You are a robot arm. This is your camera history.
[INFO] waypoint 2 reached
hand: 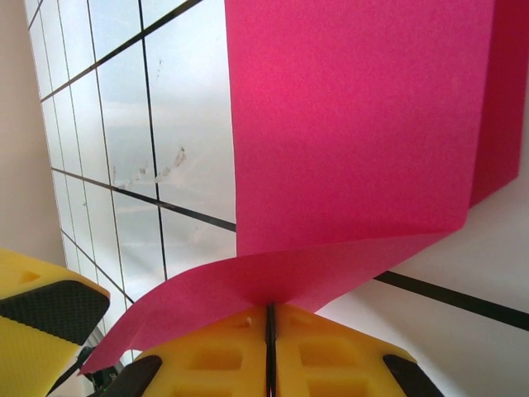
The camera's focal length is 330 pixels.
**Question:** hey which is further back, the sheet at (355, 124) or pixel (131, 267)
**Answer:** Pixel (131, 267).

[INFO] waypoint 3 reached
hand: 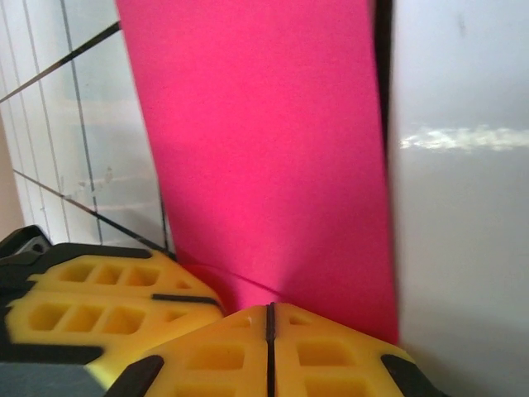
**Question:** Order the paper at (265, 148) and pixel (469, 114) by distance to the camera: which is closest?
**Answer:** Pixel (469, 114).

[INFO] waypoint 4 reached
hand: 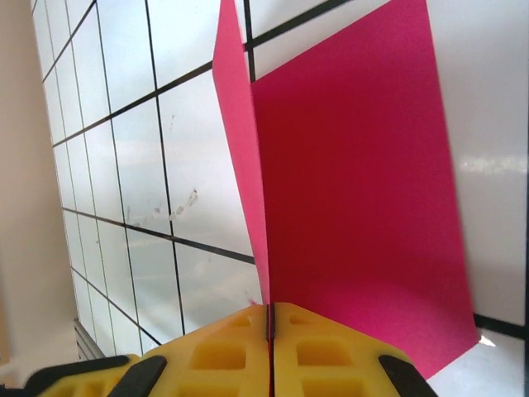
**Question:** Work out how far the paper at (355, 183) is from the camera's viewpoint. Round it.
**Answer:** 0.11 metres.

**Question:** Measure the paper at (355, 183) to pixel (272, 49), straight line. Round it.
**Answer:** 0.07 metres.

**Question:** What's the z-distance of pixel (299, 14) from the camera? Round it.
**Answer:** 0.12 metres.

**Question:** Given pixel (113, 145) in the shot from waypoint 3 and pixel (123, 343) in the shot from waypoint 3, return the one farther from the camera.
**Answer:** Pixel (113, 145) in the shot from waypoint 3.

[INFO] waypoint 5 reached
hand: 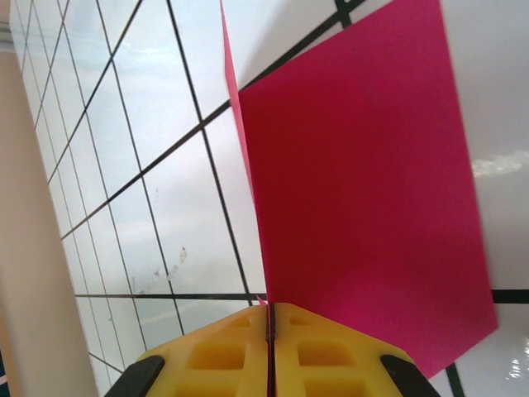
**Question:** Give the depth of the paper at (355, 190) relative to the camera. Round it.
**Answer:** 0.11 metres.

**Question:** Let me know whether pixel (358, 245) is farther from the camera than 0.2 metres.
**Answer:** Nope.

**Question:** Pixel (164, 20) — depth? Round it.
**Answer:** 0.20 metres.

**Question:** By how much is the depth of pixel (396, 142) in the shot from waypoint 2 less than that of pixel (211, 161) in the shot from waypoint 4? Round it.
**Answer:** 0.10 metres.

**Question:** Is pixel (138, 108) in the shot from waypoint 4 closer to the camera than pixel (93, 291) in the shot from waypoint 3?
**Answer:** Nope.

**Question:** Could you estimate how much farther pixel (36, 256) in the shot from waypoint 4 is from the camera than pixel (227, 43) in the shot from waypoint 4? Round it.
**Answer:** 0.39 metres.

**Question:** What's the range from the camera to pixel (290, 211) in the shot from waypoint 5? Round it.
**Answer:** 0.14 metres.

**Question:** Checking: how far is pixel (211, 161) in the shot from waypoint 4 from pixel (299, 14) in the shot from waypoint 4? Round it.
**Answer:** 0.09 metres.

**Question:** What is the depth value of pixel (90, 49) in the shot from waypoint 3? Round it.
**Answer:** 0.17 metres.

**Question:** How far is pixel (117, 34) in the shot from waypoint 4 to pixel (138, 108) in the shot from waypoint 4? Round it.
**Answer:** 0.07 metres.

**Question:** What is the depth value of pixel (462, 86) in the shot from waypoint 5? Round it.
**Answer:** 0.09 metres.

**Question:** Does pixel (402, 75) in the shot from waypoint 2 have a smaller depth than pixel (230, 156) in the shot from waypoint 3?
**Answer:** Yep.

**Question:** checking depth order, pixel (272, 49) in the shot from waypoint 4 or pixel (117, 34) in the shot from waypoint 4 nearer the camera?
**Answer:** Pixel (272, 49) in the shot from waypoint 4.

